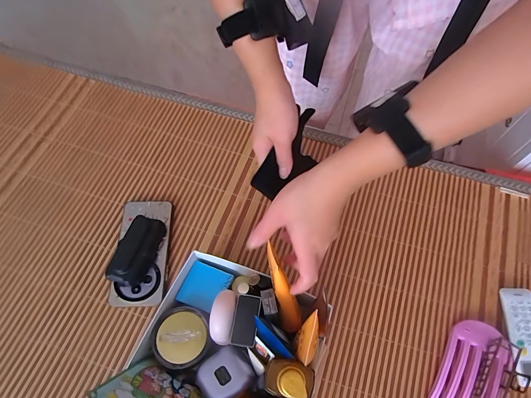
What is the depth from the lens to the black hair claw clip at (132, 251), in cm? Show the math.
Edge pixels: (154, 218), (122, 285)
Physical size across the view ≈ 11.3 cm
Size in pixels = √((154 − 122)² + (285 − 218)²) = 74 px
Focal length ≈ 300 px
Depth = focal length × physical size ÷ size in pixels = 300 × 11.3 ÷ 74 = 45.8 cm
